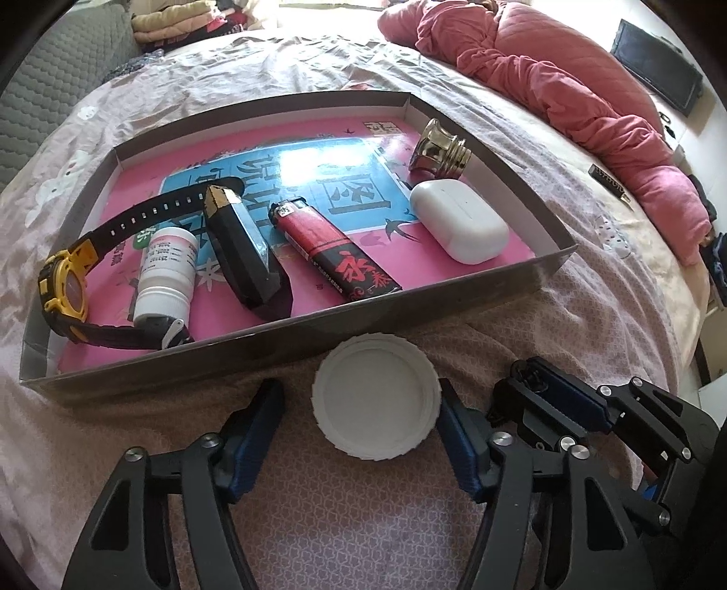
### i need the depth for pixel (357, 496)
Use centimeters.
9 cm

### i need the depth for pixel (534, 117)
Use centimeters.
42 cm

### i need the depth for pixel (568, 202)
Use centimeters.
21 cm

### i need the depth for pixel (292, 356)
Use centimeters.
11 cm

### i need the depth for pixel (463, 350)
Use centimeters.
12 cm

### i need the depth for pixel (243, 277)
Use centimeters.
10 cm

